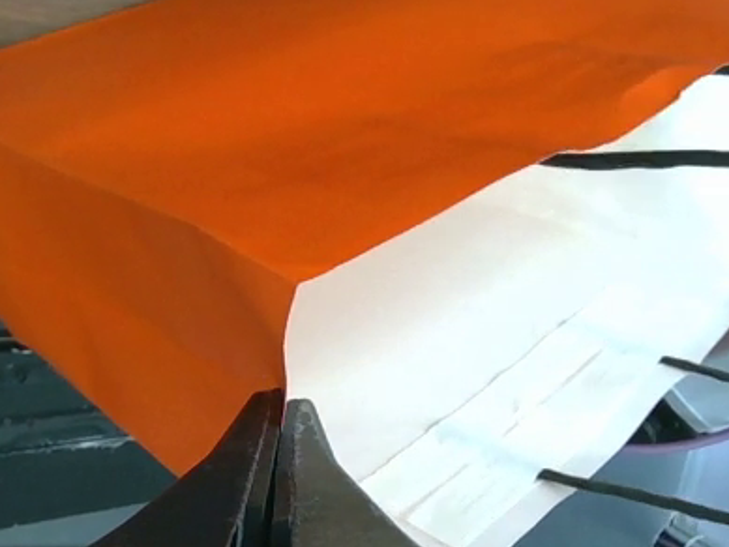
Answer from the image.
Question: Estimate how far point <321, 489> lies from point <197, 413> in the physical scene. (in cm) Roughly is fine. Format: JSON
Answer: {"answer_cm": 8}

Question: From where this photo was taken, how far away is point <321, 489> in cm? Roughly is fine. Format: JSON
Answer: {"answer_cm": 9}

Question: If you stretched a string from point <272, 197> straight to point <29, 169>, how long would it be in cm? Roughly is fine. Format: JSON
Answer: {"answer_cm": 9}

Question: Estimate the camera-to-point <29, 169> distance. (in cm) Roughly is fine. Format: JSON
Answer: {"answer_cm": 19}

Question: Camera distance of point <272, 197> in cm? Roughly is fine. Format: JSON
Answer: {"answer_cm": 14}

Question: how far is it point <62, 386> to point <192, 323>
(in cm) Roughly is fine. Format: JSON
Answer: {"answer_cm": 29}

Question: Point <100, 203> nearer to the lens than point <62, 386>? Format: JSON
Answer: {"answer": true}

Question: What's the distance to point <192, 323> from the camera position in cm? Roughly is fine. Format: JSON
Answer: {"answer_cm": 15}

